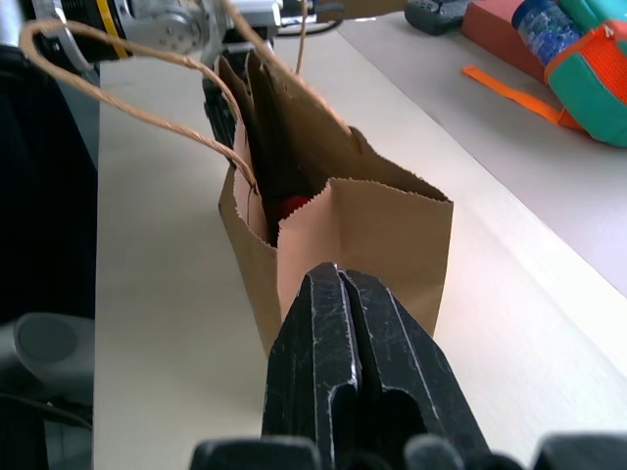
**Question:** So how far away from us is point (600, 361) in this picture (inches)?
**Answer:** Approx. 9.9 in

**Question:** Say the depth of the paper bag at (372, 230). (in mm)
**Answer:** Approx. 169 mm

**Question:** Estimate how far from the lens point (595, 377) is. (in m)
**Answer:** Approx. 0.243 m

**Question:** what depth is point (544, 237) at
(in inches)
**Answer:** Approx. 12.8 in

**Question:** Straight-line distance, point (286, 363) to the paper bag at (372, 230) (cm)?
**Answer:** Approx. 11.5 cm

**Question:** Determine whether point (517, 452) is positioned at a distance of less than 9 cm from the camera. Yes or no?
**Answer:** No

